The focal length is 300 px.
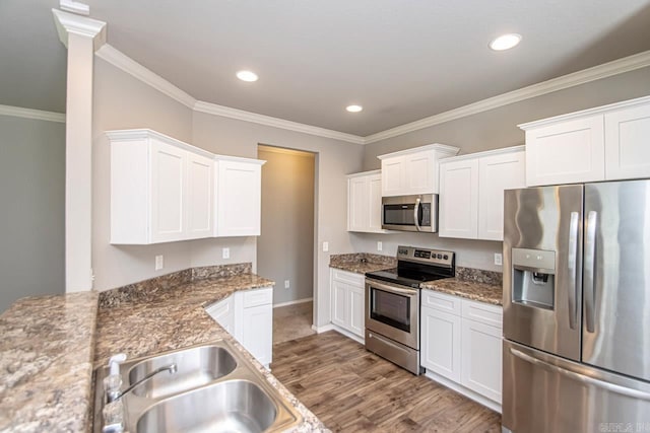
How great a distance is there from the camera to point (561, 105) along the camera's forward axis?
8.64 ft

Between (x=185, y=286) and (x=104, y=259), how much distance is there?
871 millimetres

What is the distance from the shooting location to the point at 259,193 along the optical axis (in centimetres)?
331

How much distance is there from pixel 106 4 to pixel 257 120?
1.95 meters

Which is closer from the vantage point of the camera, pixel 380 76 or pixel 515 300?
pixel 515 300

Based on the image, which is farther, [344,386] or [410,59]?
[344,386]

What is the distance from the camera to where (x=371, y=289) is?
352cm

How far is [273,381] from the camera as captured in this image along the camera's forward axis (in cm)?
123

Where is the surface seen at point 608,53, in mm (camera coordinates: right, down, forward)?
(2037, -1174, 2172)

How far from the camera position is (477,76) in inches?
101

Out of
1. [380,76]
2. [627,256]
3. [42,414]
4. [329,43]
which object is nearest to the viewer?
[42,414]

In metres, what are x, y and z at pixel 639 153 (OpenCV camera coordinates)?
(1.90, -0.38, 1.83)

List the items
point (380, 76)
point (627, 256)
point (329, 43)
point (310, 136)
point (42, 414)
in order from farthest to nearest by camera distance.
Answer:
point (310, 136), point (380, 76), point (329, 43), point (627, 256), point (42, 414)

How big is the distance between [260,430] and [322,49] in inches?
89.4

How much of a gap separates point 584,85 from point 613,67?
0.21 meters

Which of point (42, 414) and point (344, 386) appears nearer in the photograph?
point (42, 414)

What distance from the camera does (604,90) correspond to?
240cm

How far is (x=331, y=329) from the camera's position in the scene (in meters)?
4.28

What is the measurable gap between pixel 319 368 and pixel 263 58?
2.98 m

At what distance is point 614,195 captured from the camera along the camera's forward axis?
1688 mm

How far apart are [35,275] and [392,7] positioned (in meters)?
4.53

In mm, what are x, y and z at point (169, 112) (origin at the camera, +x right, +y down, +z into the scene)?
(-1456, -977, 2826)

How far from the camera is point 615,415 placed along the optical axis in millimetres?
1677
